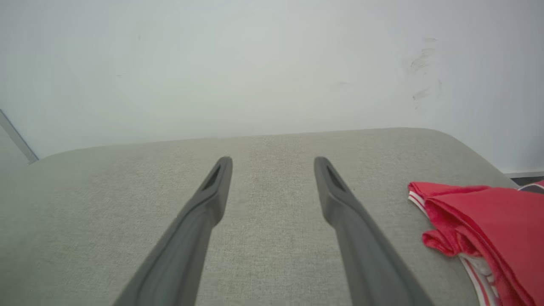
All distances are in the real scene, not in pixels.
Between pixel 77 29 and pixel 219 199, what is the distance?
0.815 metres

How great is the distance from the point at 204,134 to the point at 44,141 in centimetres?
69.5

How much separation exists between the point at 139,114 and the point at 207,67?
29.7 cm

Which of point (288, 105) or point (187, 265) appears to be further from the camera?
point (288, 105)

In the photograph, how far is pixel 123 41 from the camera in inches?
22.86

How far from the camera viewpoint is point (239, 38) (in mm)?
553

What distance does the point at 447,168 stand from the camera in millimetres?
334

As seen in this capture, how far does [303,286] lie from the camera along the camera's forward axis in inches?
8.17

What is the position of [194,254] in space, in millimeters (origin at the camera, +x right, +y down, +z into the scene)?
(-24, 32, 64)

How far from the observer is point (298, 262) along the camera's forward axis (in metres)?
0.227

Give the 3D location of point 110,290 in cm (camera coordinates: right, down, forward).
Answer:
(-17.9, 15.5, 22.3)

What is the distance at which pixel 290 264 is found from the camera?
0.226 metres

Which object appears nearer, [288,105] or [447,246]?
[447,246]

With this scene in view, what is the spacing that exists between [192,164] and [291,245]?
0.864 ft

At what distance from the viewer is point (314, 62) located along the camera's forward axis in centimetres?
56.8

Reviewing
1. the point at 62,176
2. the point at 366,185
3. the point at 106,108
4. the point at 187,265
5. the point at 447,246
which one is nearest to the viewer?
the point at 187,265

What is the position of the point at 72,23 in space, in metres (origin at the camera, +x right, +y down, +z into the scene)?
(-0.569, -0.366, 0.564)

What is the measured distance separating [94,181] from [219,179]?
451 millimetres

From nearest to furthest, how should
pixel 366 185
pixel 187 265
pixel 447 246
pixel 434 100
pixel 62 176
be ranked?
1. pixel 187 265
2. pixel 447 246
3. pixel 366 185
4. pixel 62 176
5. pixel 434 100

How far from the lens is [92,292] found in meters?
0.222

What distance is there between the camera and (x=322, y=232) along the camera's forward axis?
254mm

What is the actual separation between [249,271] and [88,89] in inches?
31.41

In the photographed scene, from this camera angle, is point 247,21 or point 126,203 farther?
point 247,21
